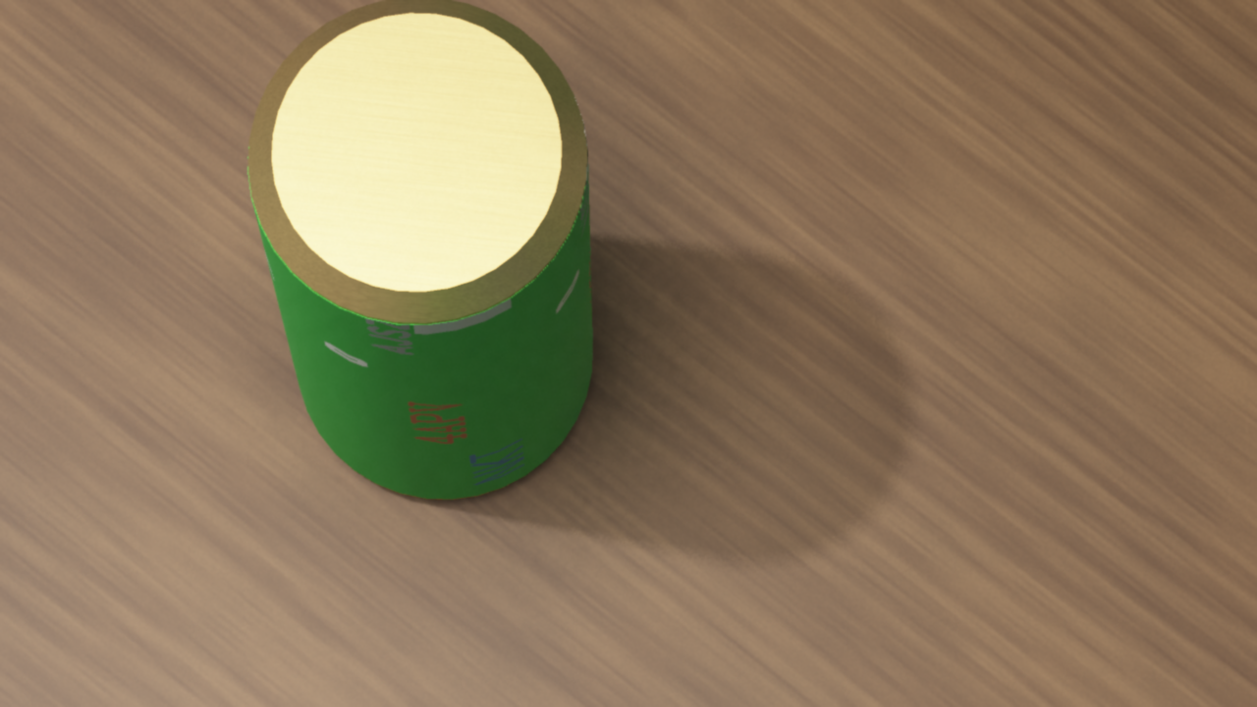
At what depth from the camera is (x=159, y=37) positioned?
0.953 metres

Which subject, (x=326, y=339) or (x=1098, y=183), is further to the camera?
(x=1098, y=183)

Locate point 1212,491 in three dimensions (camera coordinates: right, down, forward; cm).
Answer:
(10.4, 2.5, 93.2)

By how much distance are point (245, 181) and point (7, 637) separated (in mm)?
94

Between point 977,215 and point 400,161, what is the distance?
16.9cm

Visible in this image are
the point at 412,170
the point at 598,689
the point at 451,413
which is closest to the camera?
the point at 412,170

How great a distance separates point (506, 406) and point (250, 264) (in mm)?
89

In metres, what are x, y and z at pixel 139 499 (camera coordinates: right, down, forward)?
(-0.087, 0.026, 0.932)

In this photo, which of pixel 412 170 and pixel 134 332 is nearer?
pixel 412 170

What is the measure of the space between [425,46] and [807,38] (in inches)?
6.11

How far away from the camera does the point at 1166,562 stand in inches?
36.59

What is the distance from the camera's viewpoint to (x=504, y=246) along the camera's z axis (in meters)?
0.805

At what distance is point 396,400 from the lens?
85.7 centimetres

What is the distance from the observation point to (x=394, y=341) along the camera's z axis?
0.818 metres

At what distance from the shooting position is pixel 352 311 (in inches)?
31.77

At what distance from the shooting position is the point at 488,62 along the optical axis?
0.812 metres

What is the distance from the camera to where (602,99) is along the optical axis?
0.950 m
